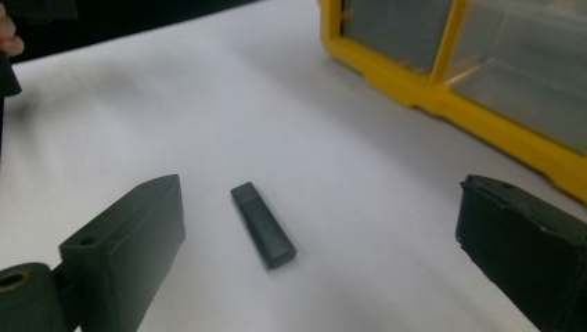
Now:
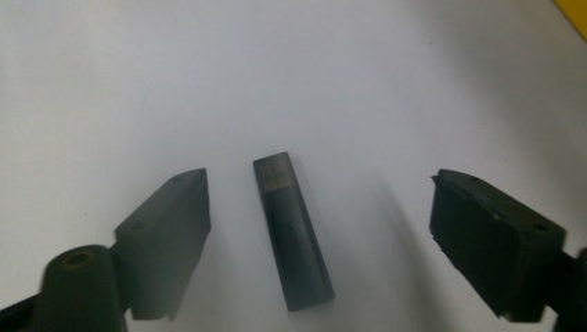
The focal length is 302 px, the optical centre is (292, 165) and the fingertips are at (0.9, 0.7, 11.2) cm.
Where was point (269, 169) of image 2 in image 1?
[240, 191]
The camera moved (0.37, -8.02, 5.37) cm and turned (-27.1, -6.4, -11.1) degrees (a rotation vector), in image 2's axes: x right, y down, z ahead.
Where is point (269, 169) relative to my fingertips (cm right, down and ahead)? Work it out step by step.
Same point in image 1: (240, 191)
Lens distortion: small
Without the rotation = (240, 191) rotated by (27.1, 6.4, 11.1) degrees = (282, 35)
Disparity in y = 35 − 169 = -134 px
Pixels from centre = 35 − 165 = -130 px
Depth = (focal length × move down − pixels from centre × move ahead) / disparity = (302 × (-8.02) − (-130) × 5.37) / (-134) = (-2422.04 − (-698.1)) / (-134) = -1723.94 / (-134) = 12.9 cm
Right of the camera = (x − centre x) × depth / focal length = (269 − 292) × 12.9 / 302 = -1.0 cm
Down from the camera = (y − centre y) × depth / focal length = (169 − 165) × 12.9 / 302 = 0.2 cm
From the fingertips = (right, down, depth) − fingertips = (-1.0, 0.2, 12.9) − (0.9, 0.7, 11.2) = (-1.9, -0.5, 1.7) cm
Would closing now pinch that exact spot? no
